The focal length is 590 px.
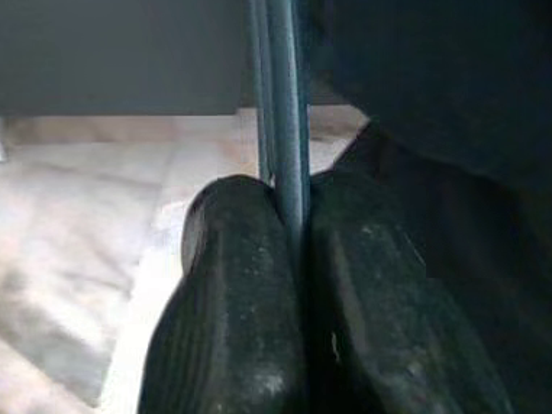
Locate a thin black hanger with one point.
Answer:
[270,32]

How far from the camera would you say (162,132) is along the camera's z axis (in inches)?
39.33

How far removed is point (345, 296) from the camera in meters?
0.065

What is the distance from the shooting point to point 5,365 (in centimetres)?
76.5

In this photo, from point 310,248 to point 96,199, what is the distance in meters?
0.881

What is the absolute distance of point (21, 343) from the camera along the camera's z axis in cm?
78.3

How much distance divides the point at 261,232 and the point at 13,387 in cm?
79.3

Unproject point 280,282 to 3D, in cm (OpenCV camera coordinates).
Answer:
(0.0, 0.8, 6.6)

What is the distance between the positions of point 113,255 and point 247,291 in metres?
0.843

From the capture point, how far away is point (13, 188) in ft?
2.928

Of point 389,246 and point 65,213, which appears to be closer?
point 389,246

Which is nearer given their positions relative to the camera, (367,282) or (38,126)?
(367,282)

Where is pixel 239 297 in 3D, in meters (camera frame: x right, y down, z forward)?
(-0.004, 0.009, 0.062)

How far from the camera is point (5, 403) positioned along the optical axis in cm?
74.2

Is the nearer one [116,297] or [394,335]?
[394,335]

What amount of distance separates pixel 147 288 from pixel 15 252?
201 millimetres

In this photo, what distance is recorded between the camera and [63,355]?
2.575 feet

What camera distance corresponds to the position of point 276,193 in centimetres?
8.4
